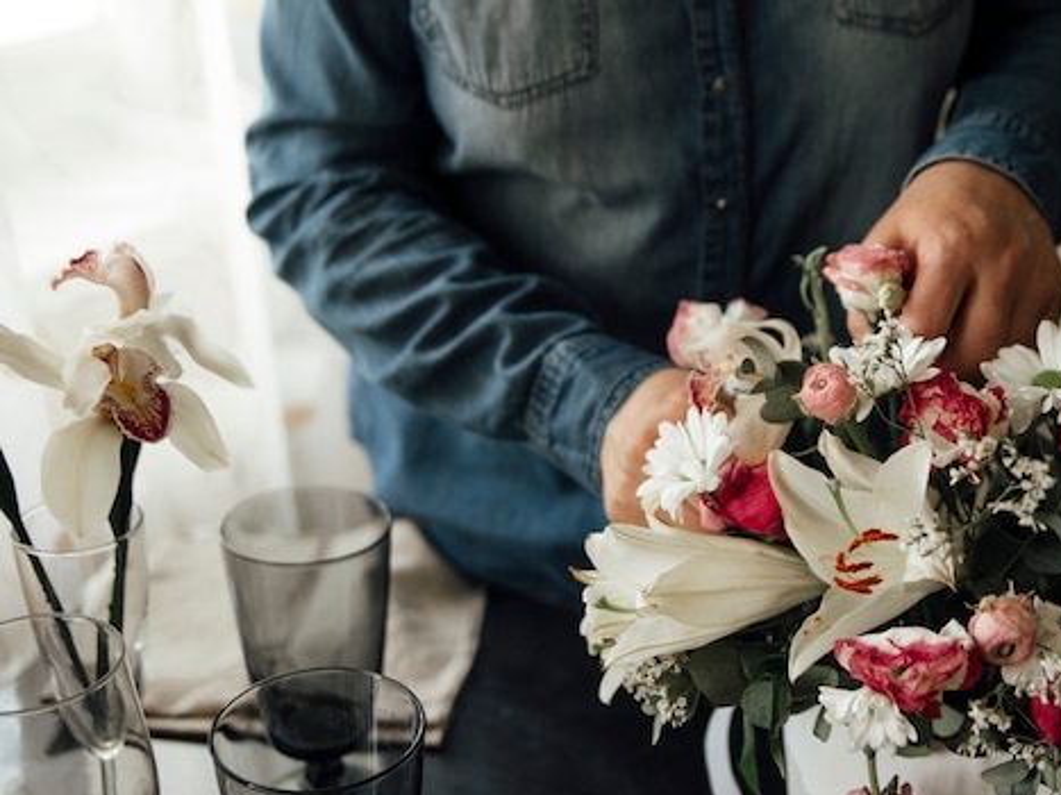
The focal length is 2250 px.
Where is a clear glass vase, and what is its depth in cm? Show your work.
Position in the image: (87, 575)
Edge pixels: (12, 530), (146, 618)
Size in pixels = √((146 - 12)² + (618 - 530)²) = 160 px
Real size ≈ 7.3 cm
Depth = focal length · real size / size in pixels = 2250 · 7.3 / 160 = 102.7 cm
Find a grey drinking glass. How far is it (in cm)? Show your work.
Position in the image: (310, 578)
Edge pixels: (305, 487), (314, 666)
Size in pixels = √((314 - 305)² + (666 - 487)²) = 179 px
Real size ≈ 8.8 cm
Depth = focal length · real size / size in pixels = 2250 · 8.8 / 179 = 110.6 cm
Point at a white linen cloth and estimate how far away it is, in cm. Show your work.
Position in the image: (216, 657)
Edge pixels: (148, 639), (480, 625)
Size in pixels = √((480 - 148)² + (639 - 625)²) = 332 px
Real size ≈ 18.3 cm
Depth = focal length · real size / size in pixels = 2250 · 18.3 / 332 = 124.0 cm
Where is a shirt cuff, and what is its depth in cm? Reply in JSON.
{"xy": [1021, 162], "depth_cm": 119.9}
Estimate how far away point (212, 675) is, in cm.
119.6
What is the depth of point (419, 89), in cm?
129.9
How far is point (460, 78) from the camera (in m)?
1.262
